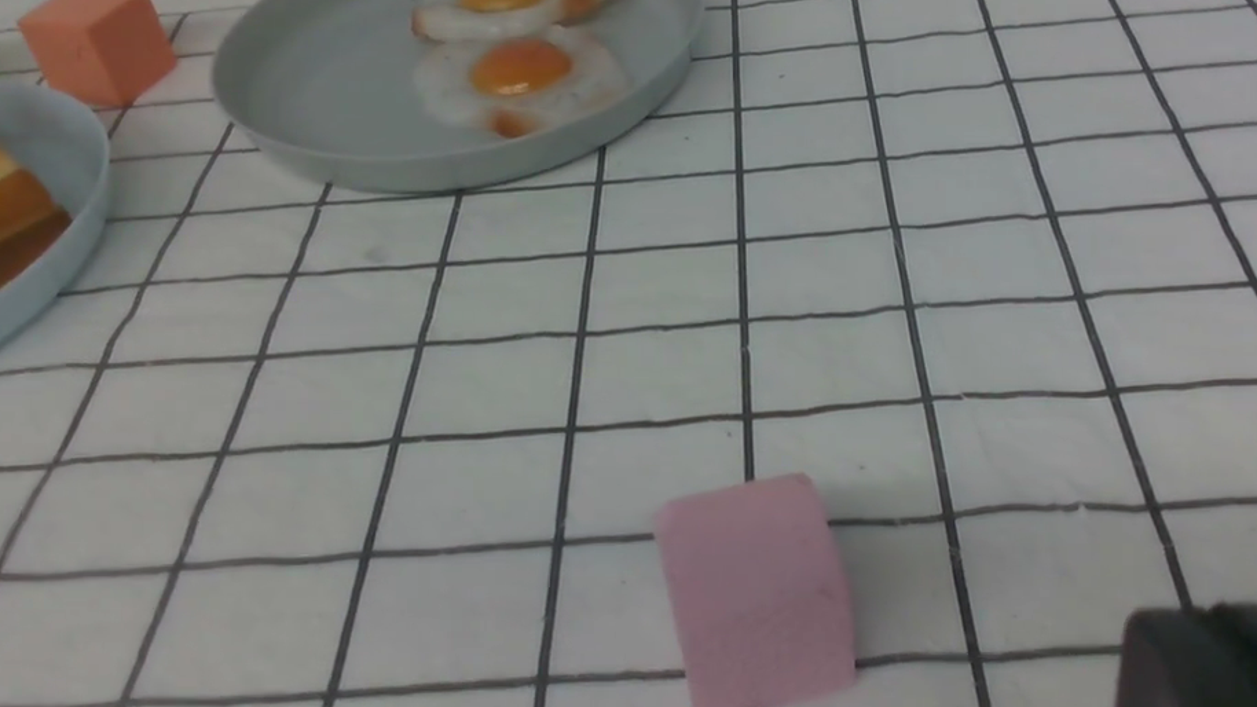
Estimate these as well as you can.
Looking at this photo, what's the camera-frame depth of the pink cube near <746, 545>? The z-distance from the camera to the pink cube near <746, 545> is 25.7 centimeters.
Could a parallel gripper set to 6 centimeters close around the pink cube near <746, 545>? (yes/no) yes
